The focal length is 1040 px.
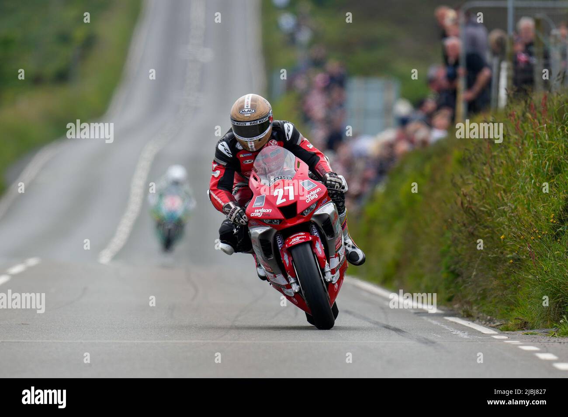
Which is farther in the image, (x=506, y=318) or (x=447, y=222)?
(x=447, y=222)

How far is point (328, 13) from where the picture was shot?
78562mm

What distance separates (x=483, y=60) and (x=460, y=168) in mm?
3541

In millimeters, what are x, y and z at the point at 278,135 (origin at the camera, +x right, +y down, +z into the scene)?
(-54, -725, 10203)

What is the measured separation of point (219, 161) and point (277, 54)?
54.0 m

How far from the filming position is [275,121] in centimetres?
1020

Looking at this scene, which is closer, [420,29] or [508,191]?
[508,191]

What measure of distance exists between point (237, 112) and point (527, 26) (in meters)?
7.24

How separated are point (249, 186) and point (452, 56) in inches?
353

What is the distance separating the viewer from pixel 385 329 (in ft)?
32.2

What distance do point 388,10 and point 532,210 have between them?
223ft

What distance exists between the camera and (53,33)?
70188mm

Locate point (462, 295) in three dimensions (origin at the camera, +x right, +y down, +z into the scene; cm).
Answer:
(214, 105, 1246)

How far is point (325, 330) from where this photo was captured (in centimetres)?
947

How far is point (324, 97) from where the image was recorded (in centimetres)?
3031

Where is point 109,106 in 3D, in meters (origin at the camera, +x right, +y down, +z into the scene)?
(-9.92, -5.81, 58.78)

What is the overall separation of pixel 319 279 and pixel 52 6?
7440 cm

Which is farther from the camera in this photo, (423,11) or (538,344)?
(423,11)

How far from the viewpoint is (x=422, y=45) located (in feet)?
224

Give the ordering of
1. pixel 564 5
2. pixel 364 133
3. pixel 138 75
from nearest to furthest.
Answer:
pixel 564 5 < pixel 364 133 < pixel 138 75

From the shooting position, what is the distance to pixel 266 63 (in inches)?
2518

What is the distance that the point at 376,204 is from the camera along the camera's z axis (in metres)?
20.9

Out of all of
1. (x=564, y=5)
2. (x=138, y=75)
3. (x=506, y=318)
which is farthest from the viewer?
(x=138, y=75)
